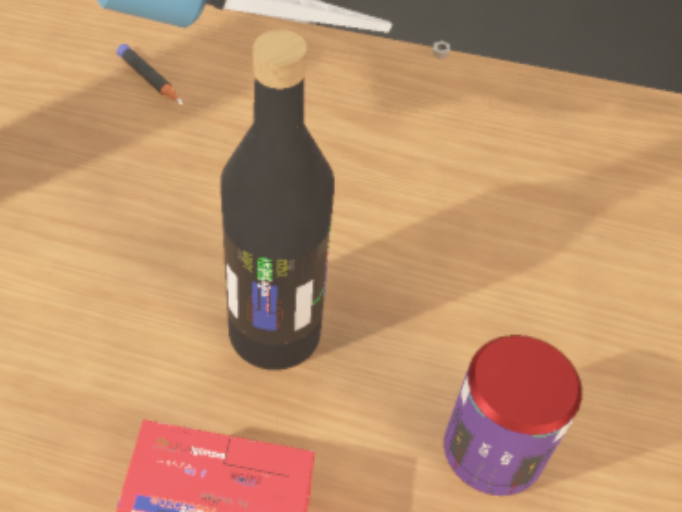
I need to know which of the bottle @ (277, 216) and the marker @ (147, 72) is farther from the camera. marker
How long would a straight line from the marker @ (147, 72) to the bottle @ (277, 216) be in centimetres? 39.4
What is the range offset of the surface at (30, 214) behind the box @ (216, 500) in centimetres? 22.2
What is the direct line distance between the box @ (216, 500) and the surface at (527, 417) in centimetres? 20.6
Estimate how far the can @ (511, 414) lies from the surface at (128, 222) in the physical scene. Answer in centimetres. 38.6
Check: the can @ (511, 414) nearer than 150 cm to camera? Yes.
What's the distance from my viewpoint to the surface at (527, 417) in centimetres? 61.6
